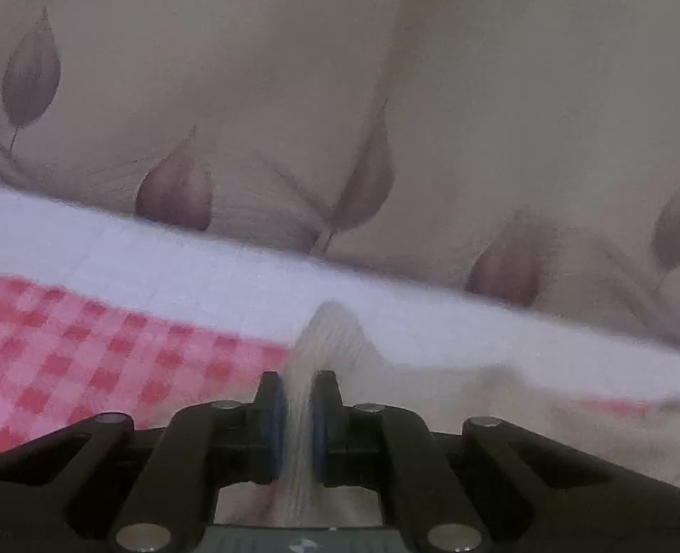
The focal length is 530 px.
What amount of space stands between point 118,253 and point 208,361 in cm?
11.4

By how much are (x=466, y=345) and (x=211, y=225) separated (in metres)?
0.195

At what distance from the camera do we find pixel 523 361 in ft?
1.105

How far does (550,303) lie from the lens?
0.405 m

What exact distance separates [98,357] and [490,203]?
0.267m

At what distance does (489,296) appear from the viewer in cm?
39.9

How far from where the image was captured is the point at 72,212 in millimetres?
355

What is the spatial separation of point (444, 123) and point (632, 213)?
17.2 cm

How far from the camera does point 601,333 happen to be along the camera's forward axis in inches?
15.70

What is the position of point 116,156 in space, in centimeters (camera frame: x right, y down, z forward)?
(-15.9, -8.6, 35.5)

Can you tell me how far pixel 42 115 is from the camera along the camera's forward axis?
338 millimetres

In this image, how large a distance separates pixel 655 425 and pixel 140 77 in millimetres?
390

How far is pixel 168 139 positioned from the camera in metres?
0.350

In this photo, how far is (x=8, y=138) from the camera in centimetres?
34.4

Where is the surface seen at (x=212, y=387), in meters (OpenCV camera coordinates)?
(-0.060, 0.053, 0.249)

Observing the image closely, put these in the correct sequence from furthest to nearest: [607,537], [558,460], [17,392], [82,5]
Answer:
[82,5] → [17,392] → [558,460] → [607,537]

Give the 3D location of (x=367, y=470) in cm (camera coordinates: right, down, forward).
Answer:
(0.6, 3.7, 9.9)

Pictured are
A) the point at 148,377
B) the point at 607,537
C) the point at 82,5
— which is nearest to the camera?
the point at 607,537

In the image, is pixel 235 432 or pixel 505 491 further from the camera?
pixel 235 432

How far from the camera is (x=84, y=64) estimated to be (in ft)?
1.056

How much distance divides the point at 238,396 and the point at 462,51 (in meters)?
0.232

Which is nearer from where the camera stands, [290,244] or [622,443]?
[622,443]
